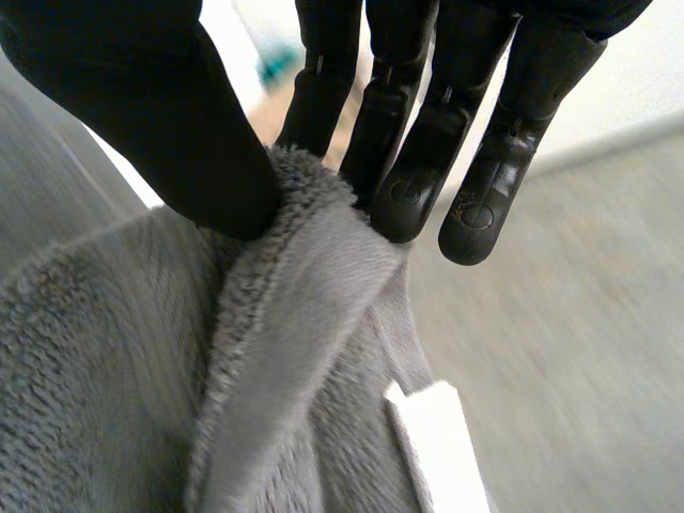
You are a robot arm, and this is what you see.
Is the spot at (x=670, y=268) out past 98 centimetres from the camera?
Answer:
no
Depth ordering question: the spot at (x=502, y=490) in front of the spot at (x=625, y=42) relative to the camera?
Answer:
yes
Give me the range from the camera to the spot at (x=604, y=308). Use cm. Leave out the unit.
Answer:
62.9
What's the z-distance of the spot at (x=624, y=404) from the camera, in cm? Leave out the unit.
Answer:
54.5
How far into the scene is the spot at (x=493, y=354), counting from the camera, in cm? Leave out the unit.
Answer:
65.3
